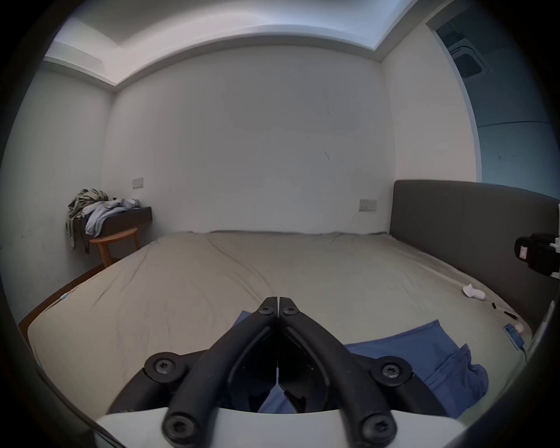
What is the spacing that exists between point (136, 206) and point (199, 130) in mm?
915

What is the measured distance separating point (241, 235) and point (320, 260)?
2.218ft

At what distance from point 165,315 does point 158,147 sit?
1.485 meters

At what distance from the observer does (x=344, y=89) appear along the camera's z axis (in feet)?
3.539

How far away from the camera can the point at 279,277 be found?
2.226 feet

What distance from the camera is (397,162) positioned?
1188 mm

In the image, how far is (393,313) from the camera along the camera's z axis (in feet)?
1.375

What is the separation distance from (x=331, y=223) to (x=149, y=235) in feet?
5.748

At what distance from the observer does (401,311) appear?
16.45 inches

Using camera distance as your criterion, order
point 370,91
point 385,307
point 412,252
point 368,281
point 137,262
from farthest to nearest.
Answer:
point 370,91, point 412,252, point 137,262, point 368,281, point 385,307

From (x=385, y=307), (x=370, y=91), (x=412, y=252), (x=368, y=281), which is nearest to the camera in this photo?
(x=385, y=307)

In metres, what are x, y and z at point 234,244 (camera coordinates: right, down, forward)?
(-0.303, 0.131, 1.062)

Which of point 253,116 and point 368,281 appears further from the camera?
point 253,116

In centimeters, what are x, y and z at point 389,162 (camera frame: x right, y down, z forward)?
(98.5, -56.3, 121.8)

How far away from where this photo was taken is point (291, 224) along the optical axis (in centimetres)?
134.1

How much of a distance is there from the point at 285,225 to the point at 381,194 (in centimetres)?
89.7

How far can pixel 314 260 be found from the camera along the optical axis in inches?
33.78

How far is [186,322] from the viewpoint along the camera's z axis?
1.280 ft

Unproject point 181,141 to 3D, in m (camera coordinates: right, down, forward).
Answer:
(-0.864, -0.730, 1.168)

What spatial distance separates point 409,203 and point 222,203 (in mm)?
1492

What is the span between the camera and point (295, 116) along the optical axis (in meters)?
1.146

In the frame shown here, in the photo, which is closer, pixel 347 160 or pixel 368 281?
pixel 368 281
